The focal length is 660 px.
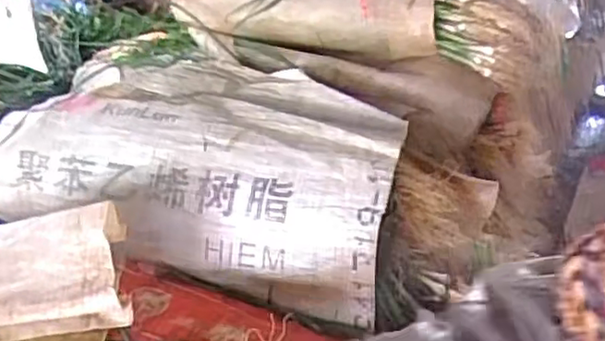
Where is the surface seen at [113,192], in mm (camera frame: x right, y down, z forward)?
(-209, 24, 734)

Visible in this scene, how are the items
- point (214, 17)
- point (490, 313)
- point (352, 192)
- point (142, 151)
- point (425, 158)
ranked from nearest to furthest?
1. point (490, 313)
2. point (352, 192)
3. point (142, 151)
4. point (425, 158)
5. point (214, 17)

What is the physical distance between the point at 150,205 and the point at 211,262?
0.09 meters

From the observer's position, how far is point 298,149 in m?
0.72

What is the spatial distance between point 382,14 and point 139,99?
415 millimetres

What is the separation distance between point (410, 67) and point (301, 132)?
1.261ft

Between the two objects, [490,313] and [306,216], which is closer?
[490,313]

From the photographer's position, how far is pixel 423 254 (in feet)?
2.48

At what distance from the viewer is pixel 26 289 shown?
553mm

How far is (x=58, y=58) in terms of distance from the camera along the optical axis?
208.1 cm

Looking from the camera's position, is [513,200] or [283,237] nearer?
[283,237]

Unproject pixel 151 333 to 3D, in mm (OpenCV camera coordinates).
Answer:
(-145, 156, 638)

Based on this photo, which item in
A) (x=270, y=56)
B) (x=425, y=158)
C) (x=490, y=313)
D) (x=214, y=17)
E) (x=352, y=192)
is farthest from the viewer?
(x=214, y=17)

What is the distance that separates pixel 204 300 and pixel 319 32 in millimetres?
564

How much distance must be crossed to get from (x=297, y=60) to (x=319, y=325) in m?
0.48

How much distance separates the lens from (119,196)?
731 mm

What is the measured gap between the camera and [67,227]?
565 millimetres

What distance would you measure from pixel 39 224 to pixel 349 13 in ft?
2.17

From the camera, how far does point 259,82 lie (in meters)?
0.92

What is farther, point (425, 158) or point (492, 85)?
point (492, 85)

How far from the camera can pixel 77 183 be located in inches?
29.58

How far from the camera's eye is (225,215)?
2.272 ft

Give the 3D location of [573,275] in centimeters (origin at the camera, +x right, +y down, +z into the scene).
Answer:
(13.2, 5.1, 31.9)
